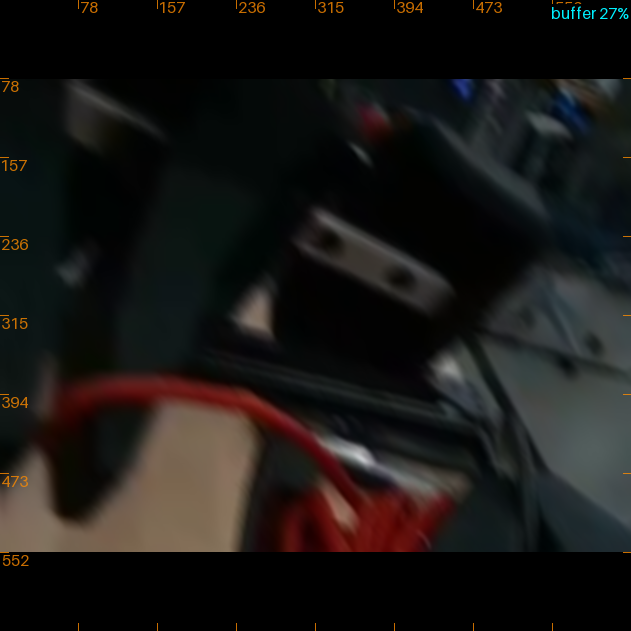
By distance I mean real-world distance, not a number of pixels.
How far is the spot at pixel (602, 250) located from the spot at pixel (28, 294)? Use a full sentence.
The straight-line distance between the spot at pixel (602, 250) and the spot at pixel (28, 294) is 3.13 metres.
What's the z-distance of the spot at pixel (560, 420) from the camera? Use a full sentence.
From the lens, the spot at pixel (560, 420) is about 2.64 metres away.
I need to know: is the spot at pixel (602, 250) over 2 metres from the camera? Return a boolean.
true
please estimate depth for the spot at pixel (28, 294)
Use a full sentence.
From where the picture was taken, the spot at pixel (28, 294) is about 0.11 metres away.
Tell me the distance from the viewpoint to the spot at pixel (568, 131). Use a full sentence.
The camera is separated from the spot at pixel (568, 131) by 3.07 metres.
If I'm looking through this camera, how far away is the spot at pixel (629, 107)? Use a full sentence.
From where the picture was taken, the spot at pixel (629, 107) is about 3.06 metres away.
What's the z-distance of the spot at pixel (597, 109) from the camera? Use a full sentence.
From the viewpoint of this photo, the spot at pixel (597, 109) is 3.15 metres away.
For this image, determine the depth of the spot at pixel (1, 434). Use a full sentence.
The spot at pixel (1, 434) has a depth from the camera of 0.10 metres.
